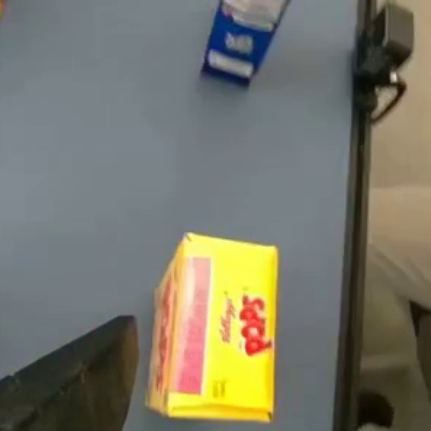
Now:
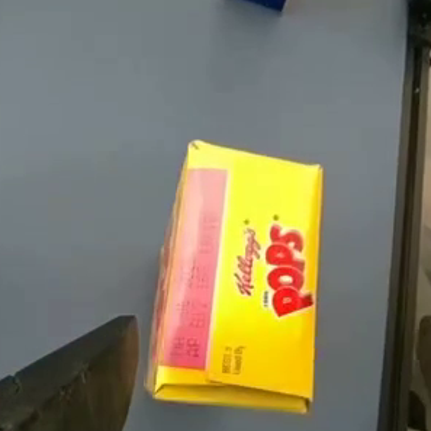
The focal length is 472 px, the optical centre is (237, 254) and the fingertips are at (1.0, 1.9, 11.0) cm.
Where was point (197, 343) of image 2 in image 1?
[195, 379]
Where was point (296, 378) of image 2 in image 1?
[261, 397]
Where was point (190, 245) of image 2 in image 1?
[188, 312]
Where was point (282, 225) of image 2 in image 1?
[250, 294]
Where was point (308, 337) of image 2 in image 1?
[269, 369]
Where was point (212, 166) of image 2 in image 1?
[201, 255]
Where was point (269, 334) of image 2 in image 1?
[242, 369]
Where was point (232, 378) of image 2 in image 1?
[219, 400]
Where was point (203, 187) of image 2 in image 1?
[195, 271]
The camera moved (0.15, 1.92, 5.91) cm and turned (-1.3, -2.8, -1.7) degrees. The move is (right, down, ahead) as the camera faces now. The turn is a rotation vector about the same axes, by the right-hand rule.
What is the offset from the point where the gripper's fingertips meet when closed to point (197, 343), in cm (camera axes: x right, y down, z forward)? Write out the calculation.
Match in image 1: (195, 379)
Lens distortion: small, but the parallax is too slight for a reliable depth
Depth ≈ 11.1 cm
Right of the camera = (x - centre x) · depth / focal length = (197 - 237) · 11.1 / 472 = -0.9 cm
Down from the camera = (y - centre y) · depth / focal length = (343 - 254) · 11.1 / 472 = 2.1 cm
From the fingertips = (right, down, depth) - fingertips = (-0.9, 2.1, 11.1) - (1.0, 1.9, 11.0) = (-1.9, 0.2, 0.1) cm
If I closed now, would that point be between the fingertips? yes
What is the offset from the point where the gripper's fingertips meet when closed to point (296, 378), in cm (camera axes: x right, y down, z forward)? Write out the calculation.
Match in image 1: (261, 397)
Lens distortion: small
Corrected for the turn = (261, 397) rotated by (1.3, 2.8, 1.7) degrees = (280, 387)
Disparity in x = 280 - 296 = -16 px
Pixels from centre = 280 - 237 = 43 px
Depth = (focal length · move right - pixels from centre · move ahead) / disparity = (472 · 0.15 - 43 · 5.91) / (-16) = (70.8 - 254.13) / (-16) = -183.33 / (-16) = 11.5 cm
Right of the camera = (x - centre x) · depth / focal length = (296 - 237) · 11.5 / 472 = 1.4 cm
Down from the camera = (y - centre y) · depth / focal length = (378 - 254) · 11.5 / 472 = 3.0 cm
From the fingertips = (right, down, depth) - fingertips = (1.4, 3.0, 11.5) - (1.0, 1.9, 11.0) = (0.4, 1.1, 0.5) cm
If I closed now, would that point be between the fingertips? maybe
